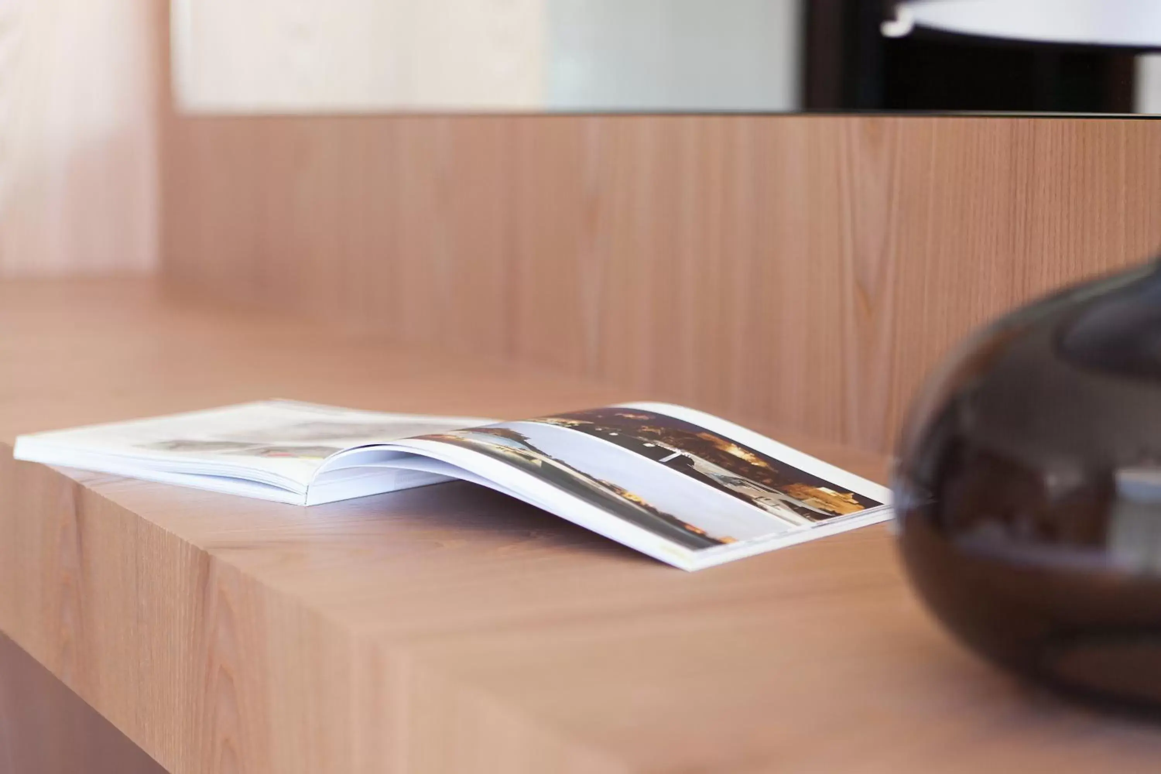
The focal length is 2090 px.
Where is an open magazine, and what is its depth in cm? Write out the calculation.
Position in the image: (531, 463)
Endpoints: (22, 435), (886, 498)
Size in the image = √((886 − 22)² + (498 − 435)²) = 866 px
Real size ≈ 43.0 cm
Depth = focal length × real size ÷ size in the image = 2090 × 43.0 ÷ 866 = 103.8 cm
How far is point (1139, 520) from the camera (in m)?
0.725
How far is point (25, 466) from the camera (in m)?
1.120
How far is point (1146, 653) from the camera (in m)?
0.729
